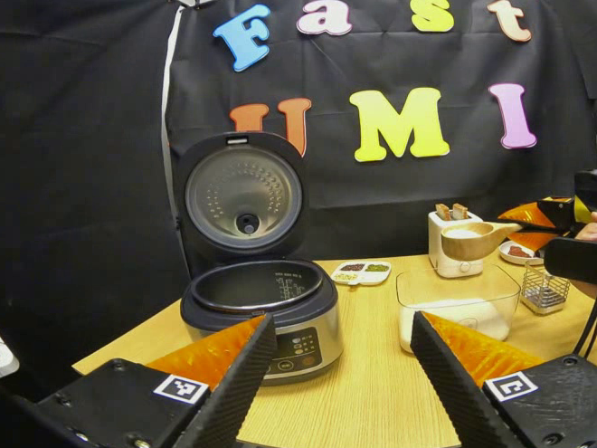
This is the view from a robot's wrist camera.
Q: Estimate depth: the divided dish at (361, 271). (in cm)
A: 77.5 centimetres
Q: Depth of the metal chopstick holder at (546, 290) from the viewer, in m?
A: 0.388 metres
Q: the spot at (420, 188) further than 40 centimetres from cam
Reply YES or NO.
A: YES
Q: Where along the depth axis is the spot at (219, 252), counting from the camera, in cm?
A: 49.9 centimetres
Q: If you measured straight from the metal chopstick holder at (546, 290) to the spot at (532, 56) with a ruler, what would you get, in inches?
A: 37.2 inches
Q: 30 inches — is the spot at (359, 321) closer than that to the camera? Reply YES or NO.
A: YES
